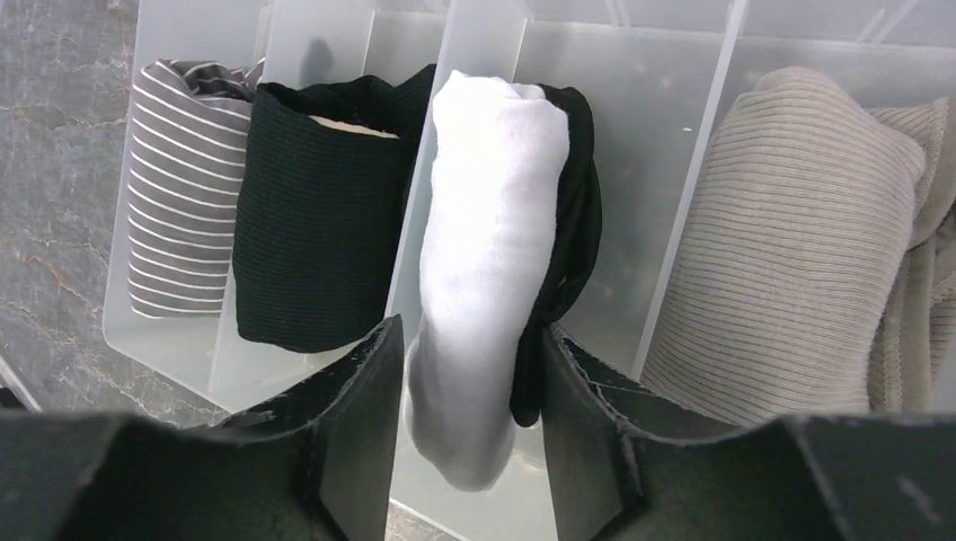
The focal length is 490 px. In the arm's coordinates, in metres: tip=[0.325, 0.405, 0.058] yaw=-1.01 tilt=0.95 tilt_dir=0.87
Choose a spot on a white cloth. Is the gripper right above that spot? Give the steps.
White cloth: at (499, 124)
Going straight down, the gripper lands at: (470, 326)
Offset right in the image ~ 0.020 m
Offset up in the image ~ 0.052 m
Image right, in the arm's axes = (cos(yaw), sin(yaw)) = (cos(-1.01), sin(-1.01)) = (0.532, -0.847)
Image up, in the arm's axes = (-sin(yaw), cos(yaw)) = (0.847, 0.532)
Move = offset right * image right + offset up * image up = 0.020 * (0.532, -0.847) + 0.052 * (0.847, 0.532) = (0.055, 0.011) m
New position = tip + move = (0.325, 0.405) + (0.055, 0.011) = (0.380, 0.416) m
Length of the move = sqrt(0.055**2 + 0.011**2) = 0.056 m
Lined up (within 0.02 m)? 0.056 >= 0.02, so no
